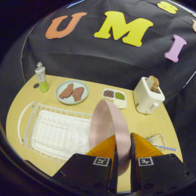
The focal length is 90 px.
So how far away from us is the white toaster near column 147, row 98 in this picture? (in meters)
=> approx. 0.404 meters
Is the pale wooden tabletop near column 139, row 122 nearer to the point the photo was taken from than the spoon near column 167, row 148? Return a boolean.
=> false
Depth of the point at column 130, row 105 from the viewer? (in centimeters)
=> approx. 52.5 centimeters
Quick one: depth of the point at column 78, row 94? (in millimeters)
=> approx. 532 millimeters
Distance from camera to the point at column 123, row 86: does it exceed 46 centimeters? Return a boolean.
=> true
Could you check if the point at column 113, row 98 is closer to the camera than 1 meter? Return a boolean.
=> true
